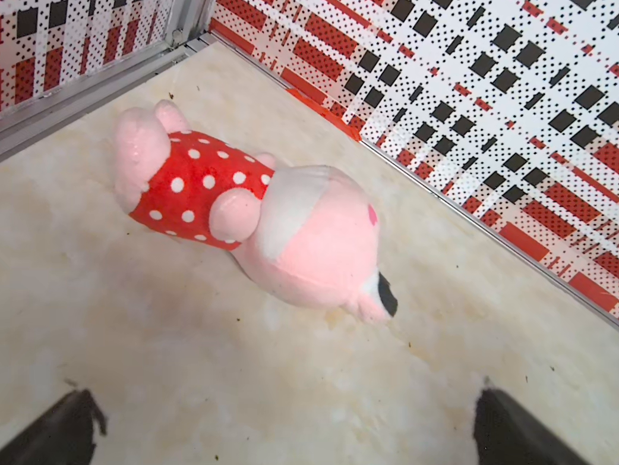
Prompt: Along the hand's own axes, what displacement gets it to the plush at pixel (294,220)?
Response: Right: 0.9 centimetres, down: 3.7 centimetres, forward: 14.4 centimetres.

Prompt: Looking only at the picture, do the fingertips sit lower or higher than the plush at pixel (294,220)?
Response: Lower.

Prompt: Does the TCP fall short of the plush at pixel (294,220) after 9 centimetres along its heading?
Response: Yes.

